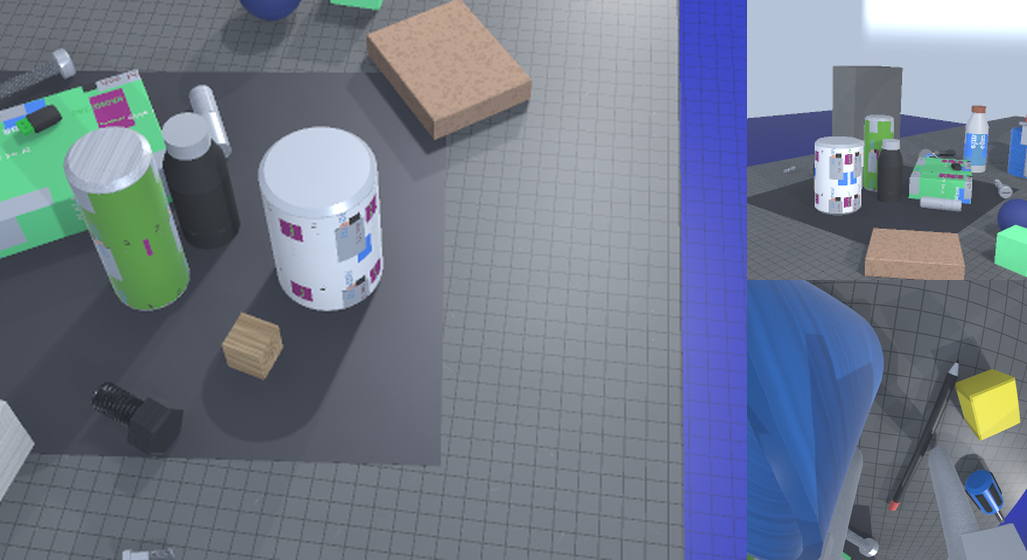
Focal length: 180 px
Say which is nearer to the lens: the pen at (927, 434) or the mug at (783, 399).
It's the mug.
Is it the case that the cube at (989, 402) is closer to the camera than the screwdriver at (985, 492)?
yep
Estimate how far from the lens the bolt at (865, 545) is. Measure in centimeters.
Approximately 16.7 cm.
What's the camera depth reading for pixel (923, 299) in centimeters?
8.5 cm or so.
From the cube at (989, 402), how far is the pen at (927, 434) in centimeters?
roughly 4.5 cm
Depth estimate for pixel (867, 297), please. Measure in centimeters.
Roughly 8.6 cm.
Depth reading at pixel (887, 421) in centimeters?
Its depth is about 11.8 cm.
